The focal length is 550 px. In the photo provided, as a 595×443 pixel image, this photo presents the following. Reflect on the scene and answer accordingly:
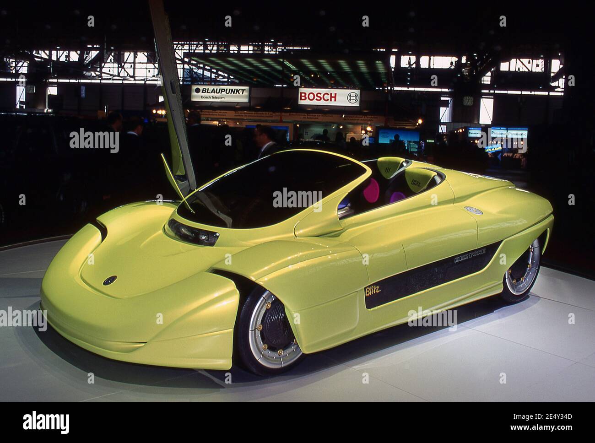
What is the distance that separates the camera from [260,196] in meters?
3.55

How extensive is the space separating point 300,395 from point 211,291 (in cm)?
68

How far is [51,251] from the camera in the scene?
587cm

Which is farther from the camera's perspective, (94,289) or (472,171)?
(472,171)

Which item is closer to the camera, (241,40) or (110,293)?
(110,293)

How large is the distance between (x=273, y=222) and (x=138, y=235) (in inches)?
39.3

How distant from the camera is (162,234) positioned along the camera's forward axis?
3.60 m

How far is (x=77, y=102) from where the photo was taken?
44.4m

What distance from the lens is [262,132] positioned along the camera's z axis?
6219mm

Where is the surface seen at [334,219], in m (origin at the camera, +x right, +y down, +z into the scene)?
(0.23, -0.01, 3.34)

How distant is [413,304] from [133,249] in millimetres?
1764

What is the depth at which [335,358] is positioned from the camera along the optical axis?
3.23m

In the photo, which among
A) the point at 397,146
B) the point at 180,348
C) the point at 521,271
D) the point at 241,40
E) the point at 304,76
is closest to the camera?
the point at 180,348

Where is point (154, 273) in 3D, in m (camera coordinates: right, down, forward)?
(-0.79, 0.29, 3.04)

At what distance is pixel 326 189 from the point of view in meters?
3.46

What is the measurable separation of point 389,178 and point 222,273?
6.11 ft

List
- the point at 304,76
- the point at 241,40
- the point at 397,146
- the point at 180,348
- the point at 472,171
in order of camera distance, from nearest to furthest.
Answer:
the point at 180,348
the point at 472,171
the point at 397,146
the point at 241,40
the point at 304,76

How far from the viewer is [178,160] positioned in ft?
13.4

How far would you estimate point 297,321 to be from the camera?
277 centimetres

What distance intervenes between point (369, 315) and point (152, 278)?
1214 mm

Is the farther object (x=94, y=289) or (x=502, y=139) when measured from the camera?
(x=502, y=139)

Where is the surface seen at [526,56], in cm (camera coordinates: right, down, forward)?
(1273, -919, 3075)

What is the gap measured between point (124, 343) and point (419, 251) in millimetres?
1783
